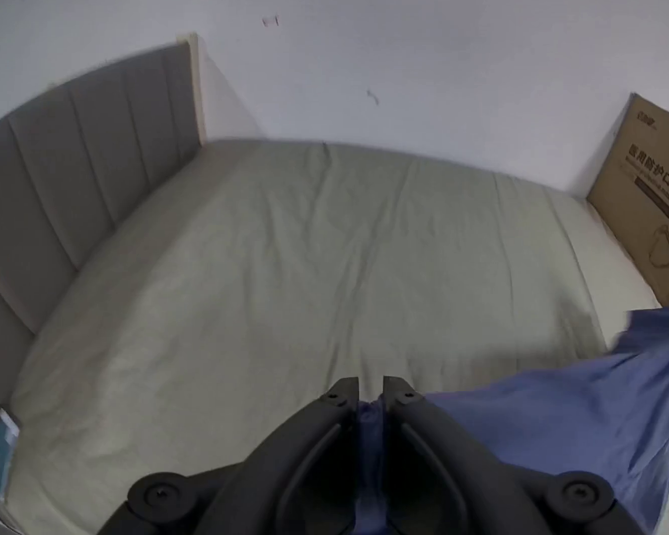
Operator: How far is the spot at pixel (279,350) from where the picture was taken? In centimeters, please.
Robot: The depth is 37.7 centimeters.
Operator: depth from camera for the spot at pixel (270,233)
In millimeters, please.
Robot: The camera is 543 millimeters from the spot at pixel (270,233).
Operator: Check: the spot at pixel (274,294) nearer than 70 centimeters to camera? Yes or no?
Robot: yes
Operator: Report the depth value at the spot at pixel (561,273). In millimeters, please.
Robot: 503 millimeters, roughly.
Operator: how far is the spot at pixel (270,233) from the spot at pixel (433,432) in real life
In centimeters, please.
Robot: 51.0 centimeters
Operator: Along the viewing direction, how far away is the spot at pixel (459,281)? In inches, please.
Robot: That's 18.8 inches.
